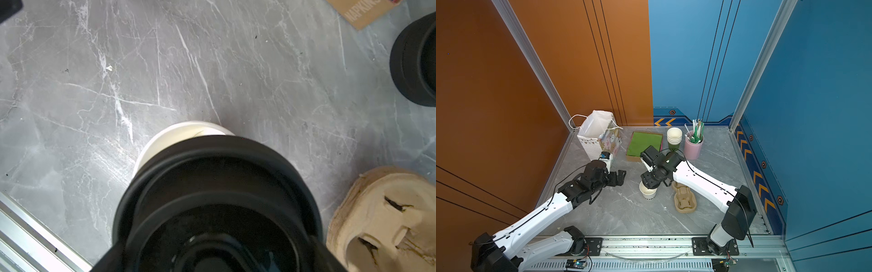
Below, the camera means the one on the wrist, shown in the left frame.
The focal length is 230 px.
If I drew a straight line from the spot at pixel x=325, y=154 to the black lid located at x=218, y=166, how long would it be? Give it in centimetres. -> roughly 20.8 cm
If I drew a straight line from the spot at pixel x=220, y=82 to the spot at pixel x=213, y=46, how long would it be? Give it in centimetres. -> roughly 3.9 cm
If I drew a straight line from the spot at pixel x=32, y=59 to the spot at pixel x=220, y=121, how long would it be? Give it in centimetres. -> roughly 23.8 cm
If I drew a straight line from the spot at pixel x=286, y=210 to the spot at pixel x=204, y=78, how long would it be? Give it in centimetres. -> roughly 20.0 cm
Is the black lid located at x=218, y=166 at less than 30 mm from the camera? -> No.
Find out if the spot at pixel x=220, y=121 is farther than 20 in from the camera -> No.
